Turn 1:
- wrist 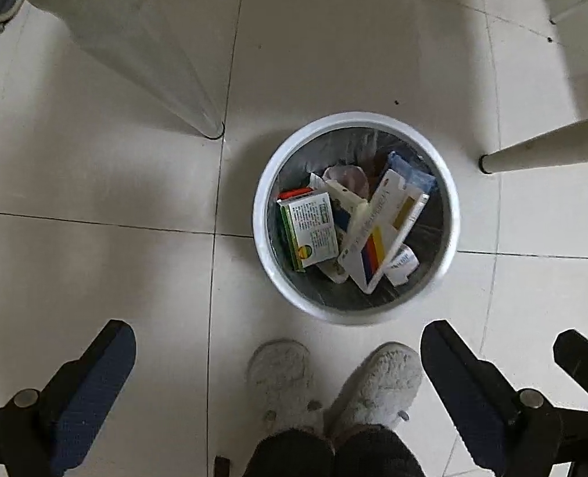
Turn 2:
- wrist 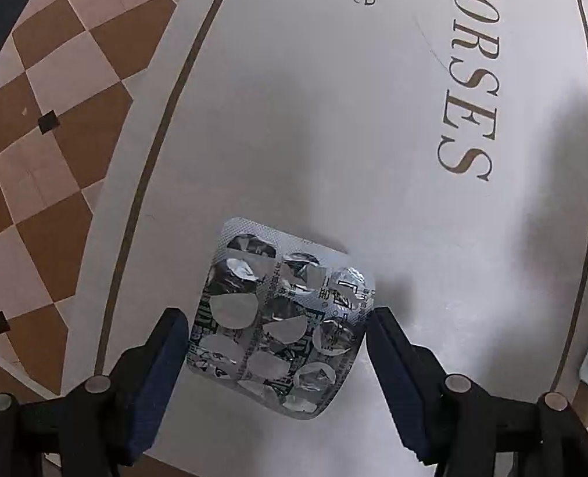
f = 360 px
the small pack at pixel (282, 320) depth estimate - 11 cm
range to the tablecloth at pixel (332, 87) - 15 cm
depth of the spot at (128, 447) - 6 cm
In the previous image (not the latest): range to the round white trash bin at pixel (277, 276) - 40 cm
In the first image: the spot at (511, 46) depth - 64 cm
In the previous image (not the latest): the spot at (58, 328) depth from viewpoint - 63 cm
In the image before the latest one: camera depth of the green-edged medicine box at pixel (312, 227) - 46 cm
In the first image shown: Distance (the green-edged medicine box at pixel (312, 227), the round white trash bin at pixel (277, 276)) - 10 cm
